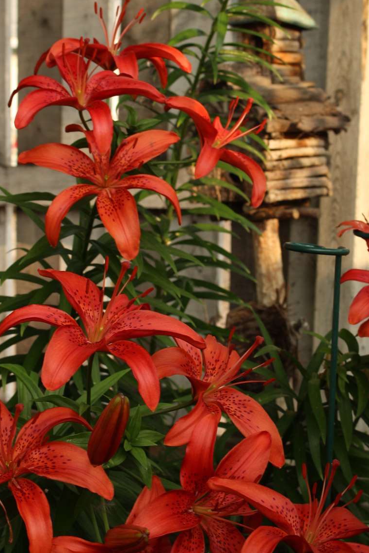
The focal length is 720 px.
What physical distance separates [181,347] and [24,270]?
178 cm

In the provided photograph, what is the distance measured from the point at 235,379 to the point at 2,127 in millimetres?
1808

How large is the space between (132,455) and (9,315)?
149 millimetres

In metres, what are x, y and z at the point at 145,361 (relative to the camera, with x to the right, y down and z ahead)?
(-0.03, 0.06, 0.54)

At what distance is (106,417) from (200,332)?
713 mm

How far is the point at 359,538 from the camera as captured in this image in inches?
38.1

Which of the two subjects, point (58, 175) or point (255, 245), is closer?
point (255, 245)

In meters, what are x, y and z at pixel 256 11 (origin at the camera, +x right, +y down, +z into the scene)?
(0.14, -0.53, 1.40)

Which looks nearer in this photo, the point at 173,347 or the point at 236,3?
the point at 173,347

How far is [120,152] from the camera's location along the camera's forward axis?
0.65 m

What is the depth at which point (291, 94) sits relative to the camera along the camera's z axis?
4.47ft

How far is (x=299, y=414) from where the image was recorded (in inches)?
36.2

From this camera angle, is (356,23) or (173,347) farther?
(356,23)

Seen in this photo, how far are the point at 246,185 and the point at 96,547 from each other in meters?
0.96

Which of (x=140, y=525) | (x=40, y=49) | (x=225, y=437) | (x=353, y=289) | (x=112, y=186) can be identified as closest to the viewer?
(x=140, y=525)

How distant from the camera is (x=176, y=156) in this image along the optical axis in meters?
1.07

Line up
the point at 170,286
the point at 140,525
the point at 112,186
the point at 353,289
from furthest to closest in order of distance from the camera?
the point at 353,289, the point at 170,286, the point at 112,186, the point at 140,525

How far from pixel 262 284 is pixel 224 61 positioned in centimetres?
51

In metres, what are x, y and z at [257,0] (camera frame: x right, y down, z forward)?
(0.12, -0.46, 1.16)

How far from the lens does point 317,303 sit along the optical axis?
1.87 m

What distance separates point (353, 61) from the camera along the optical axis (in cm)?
171

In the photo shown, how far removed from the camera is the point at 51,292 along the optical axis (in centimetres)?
90

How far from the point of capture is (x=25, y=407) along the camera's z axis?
0.62 meters
